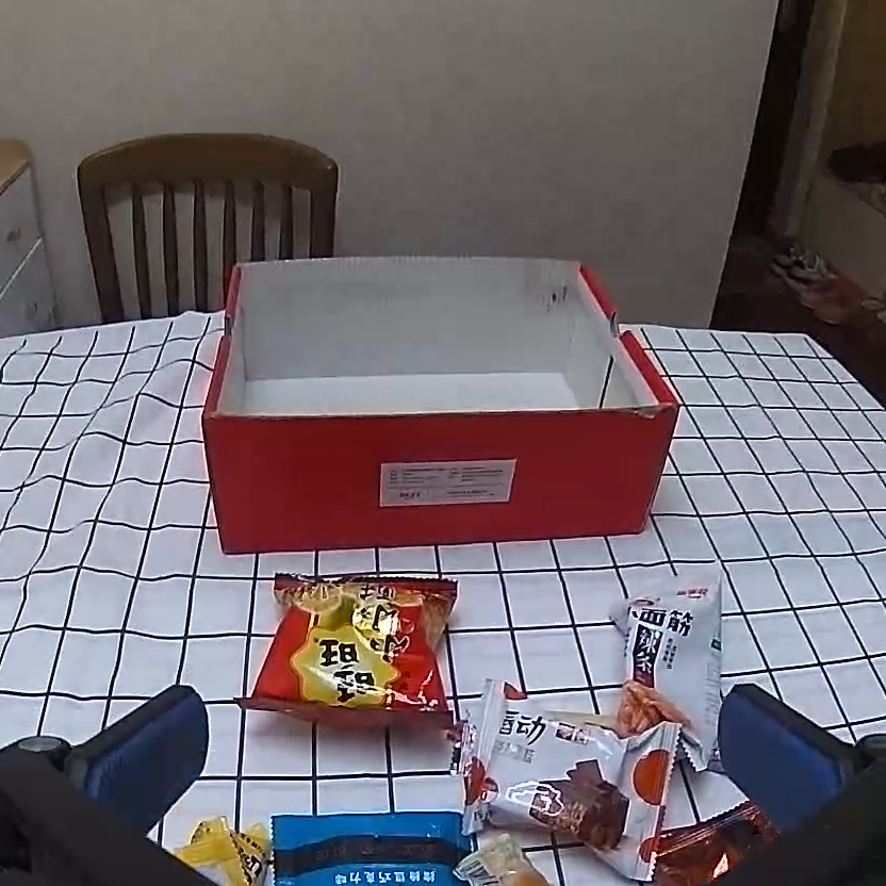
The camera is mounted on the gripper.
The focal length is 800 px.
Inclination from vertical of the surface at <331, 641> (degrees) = 74
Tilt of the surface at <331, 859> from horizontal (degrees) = 16
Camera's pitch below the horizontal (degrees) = 37
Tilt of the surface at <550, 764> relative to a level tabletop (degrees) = 26
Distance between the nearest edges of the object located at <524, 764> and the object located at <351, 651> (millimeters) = 11
